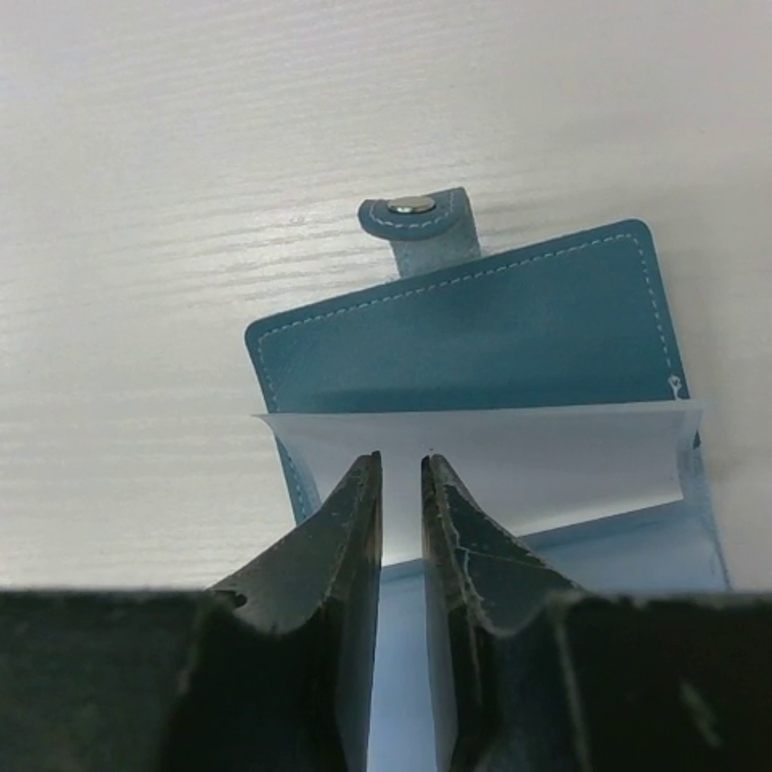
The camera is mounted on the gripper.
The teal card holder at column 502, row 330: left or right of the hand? Right.
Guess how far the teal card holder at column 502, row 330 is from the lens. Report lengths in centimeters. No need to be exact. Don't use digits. Seventeen centimetres.
